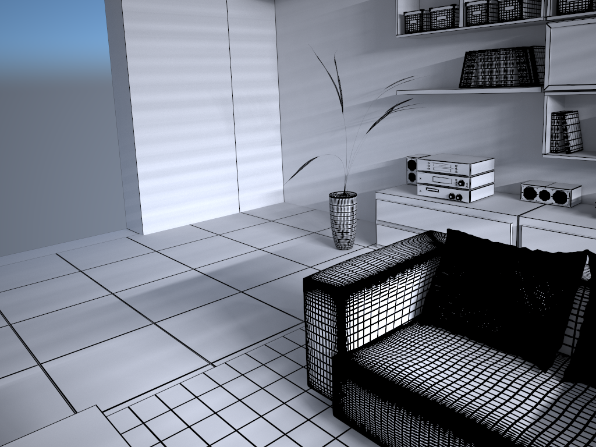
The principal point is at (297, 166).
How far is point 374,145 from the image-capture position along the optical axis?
4.65m

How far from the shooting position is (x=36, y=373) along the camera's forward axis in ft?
8.00

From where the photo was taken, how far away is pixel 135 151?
455cm

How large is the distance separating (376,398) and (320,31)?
3848 millimetres

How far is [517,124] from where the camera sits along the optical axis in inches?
143

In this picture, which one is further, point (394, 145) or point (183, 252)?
point (394, 145)

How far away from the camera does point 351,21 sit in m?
4.65

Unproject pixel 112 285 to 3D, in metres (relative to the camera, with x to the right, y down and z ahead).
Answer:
(-1.26, 0.81, 3.50)

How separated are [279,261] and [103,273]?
1280 mm

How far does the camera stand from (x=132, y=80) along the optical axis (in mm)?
4471

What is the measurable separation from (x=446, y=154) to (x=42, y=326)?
2.93m

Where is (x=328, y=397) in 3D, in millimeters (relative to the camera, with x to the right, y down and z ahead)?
(120, 907, 2017)

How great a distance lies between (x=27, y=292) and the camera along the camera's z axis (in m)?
3.44

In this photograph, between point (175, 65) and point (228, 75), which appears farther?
point (228, 75)

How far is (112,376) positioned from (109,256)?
188 cm

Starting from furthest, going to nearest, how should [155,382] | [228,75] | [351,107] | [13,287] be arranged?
[228,75]
[351,107]
[13,287]
[155,382]

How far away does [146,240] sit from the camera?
14.8ft

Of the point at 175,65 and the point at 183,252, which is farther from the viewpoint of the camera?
the point at 175,65

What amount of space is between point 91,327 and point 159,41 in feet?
8.71

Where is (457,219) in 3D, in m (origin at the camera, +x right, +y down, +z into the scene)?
(1.07, 0.35, 3.44)

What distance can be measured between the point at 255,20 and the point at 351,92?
1.33 metres

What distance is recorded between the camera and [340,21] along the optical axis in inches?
187

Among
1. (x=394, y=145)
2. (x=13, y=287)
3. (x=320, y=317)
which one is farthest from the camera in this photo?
(x=394, y=145)
